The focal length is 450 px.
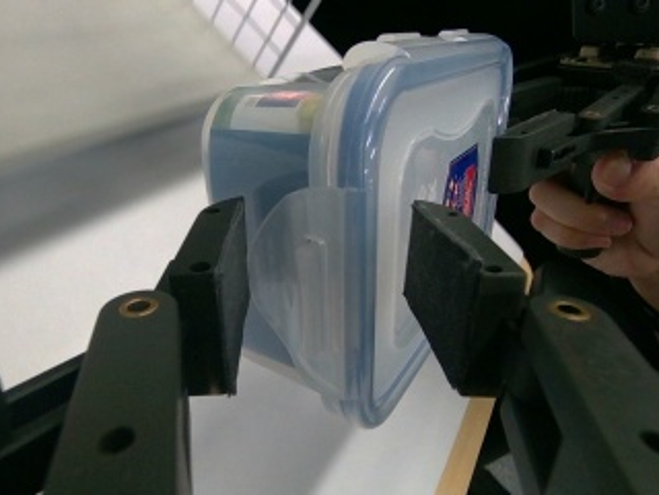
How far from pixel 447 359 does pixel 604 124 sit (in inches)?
5.72

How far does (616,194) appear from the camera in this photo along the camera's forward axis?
8.28 inches

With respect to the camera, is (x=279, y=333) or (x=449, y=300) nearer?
(x=449, y=300)

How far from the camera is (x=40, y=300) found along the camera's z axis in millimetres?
181

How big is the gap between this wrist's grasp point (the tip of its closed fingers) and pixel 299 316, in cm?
2.8

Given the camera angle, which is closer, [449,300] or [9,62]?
[449,300]

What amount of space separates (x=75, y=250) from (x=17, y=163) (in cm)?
5.0

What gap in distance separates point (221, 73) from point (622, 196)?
25.9 cm

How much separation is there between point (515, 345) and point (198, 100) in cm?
26.7

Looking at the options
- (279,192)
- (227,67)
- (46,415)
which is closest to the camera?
(46,415)

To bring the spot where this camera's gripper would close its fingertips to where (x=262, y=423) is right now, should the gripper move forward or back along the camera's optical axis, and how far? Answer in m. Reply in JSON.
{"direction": "forward", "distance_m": 0.098}

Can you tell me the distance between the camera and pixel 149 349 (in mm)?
63

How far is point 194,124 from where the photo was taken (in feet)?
0.972

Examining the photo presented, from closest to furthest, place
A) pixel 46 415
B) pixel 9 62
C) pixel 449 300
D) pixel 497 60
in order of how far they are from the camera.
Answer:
pixel 46 415 → pixel 449 300 → pixel 497 60 → pixel 9 62

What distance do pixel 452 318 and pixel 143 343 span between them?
57 mm

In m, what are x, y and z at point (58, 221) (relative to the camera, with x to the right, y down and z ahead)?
(-0.129, -0.012, 0.204)

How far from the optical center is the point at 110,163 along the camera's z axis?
0.784 ft

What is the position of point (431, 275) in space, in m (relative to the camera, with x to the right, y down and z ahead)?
(0.022, 0.006, 0.098)

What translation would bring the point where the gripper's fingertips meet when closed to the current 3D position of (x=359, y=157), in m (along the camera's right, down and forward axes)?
(0.004, -0.022, -0.012)

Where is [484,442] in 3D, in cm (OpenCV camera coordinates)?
(9.9, 12.4, 29.1)

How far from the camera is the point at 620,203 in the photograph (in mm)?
243

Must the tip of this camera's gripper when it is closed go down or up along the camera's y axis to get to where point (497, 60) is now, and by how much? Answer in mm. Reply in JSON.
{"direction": "up", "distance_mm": 73}

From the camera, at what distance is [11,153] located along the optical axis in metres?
0.194

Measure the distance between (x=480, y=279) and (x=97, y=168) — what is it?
0.222 metres

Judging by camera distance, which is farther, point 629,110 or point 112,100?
point 112,100

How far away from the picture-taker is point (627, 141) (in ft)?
0.607

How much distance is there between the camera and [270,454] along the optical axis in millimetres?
204
